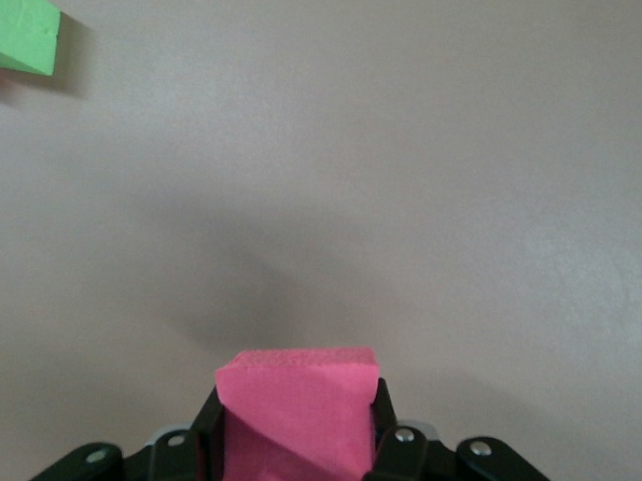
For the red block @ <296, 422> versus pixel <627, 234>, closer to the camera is the red block @ <296, 422>.
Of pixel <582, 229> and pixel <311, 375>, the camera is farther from pixel <582, 229>.
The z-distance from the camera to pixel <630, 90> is 28 cm.
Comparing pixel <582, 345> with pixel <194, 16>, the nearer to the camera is pixel <582, 345>.
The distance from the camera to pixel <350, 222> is 32 cm.
